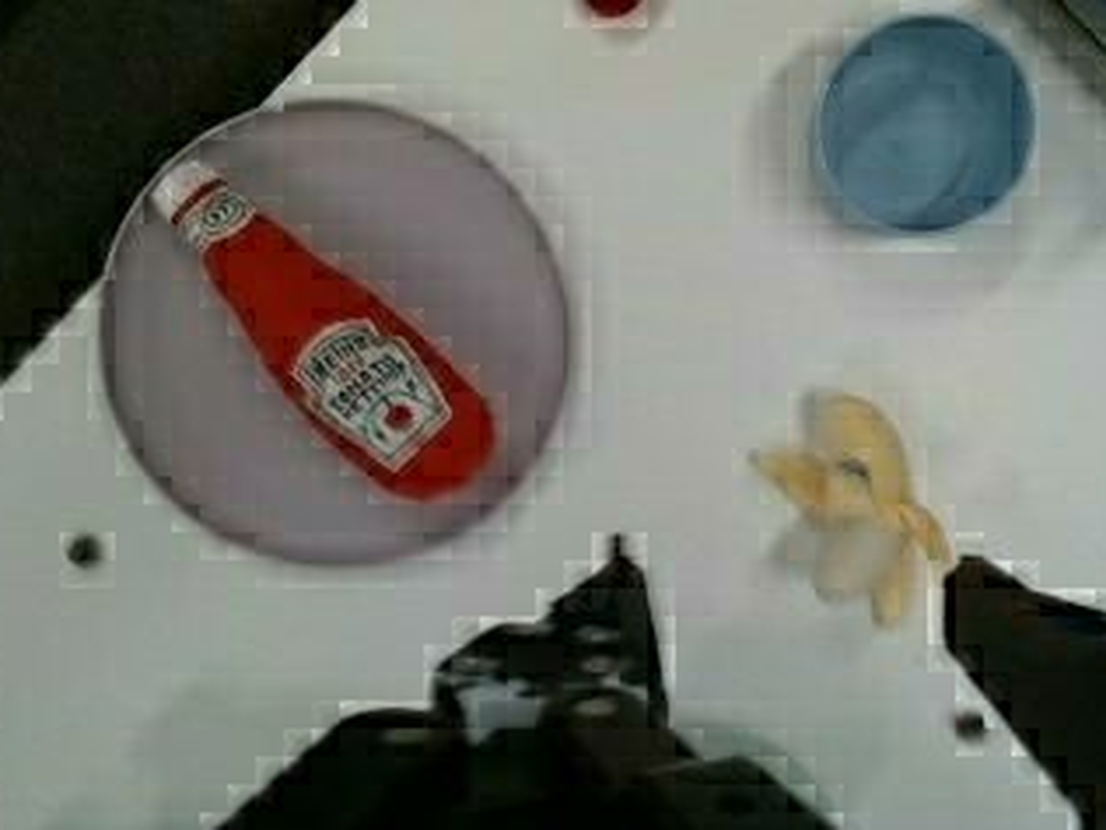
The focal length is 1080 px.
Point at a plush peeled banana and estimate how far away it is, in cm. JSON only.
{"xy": [841, 478], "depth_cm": 57.9}
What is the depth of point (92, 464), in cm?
57.4
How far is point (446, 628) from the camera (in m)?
0.576
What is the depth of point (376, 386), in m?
0.537
